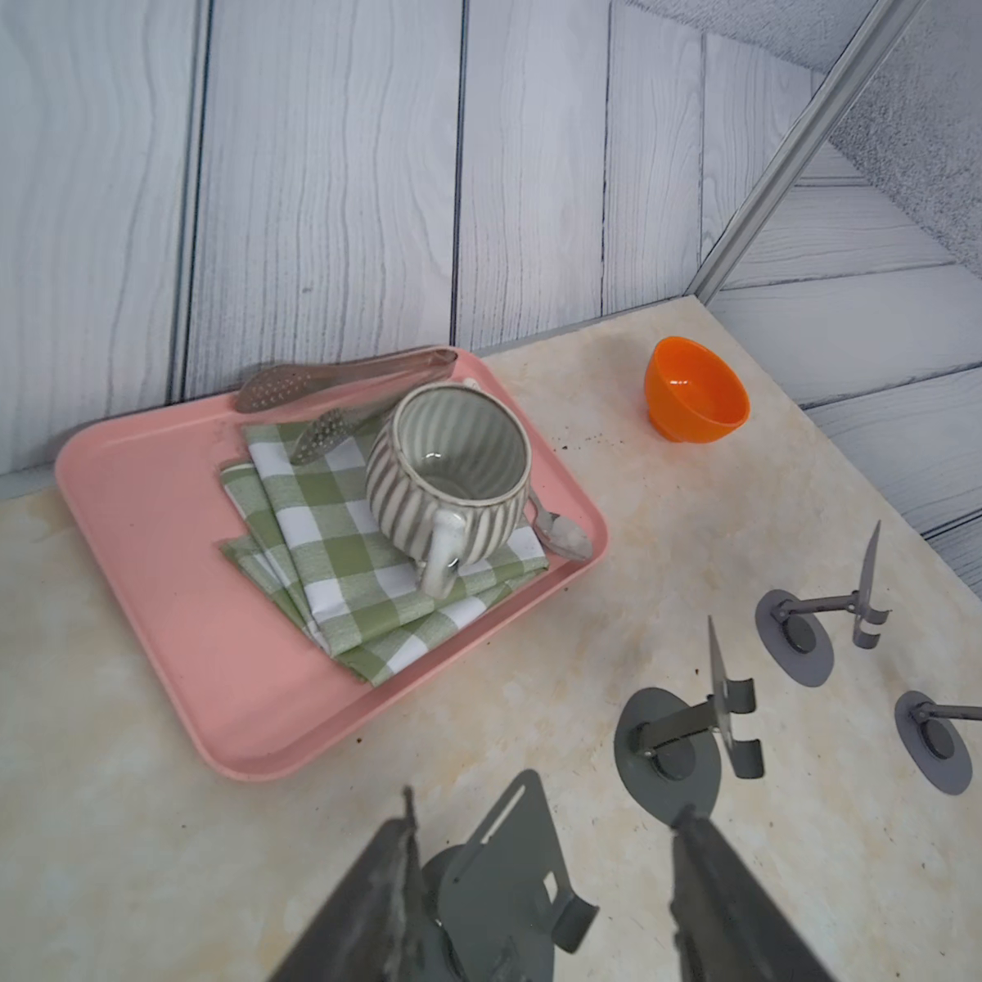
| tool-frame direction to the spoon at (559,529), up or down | down |
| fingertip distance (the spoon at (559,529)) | 32.6 centimeters |
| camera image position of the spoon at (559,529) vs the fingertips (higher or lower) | higher |
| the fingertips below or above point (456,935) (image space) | above |
